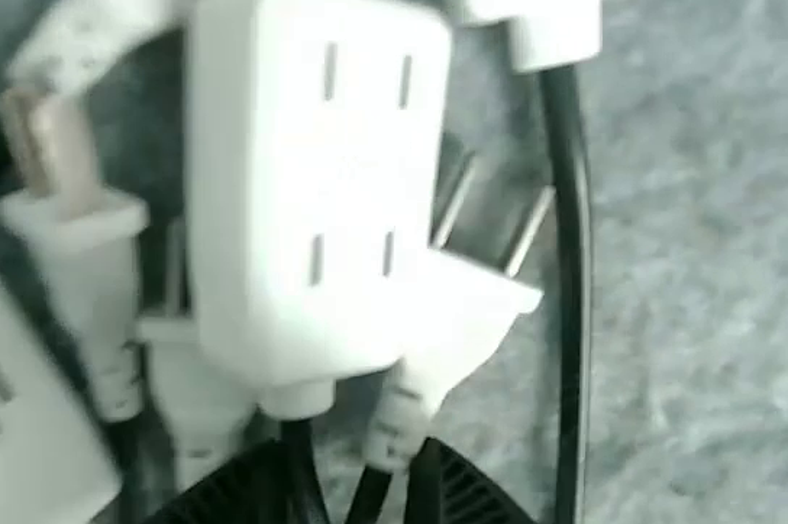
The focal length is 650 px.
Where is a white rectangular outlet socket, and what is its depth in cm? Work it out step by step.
Location: (316, 120)
Edge pixels: (187, 189), (432, 191)
Apparent size = sqrt((432 - 187)^2 + (191 - 189)^2) = 245 px
Real size: about 3.3 cm
Distance from the camera = focal length * real size / apparent size = 650 * 3.3 / 245 = 8.8 cm
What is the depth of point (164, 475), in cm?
12.6
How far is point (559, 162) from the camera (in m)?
0.103
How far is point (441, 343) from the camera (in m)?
0.107
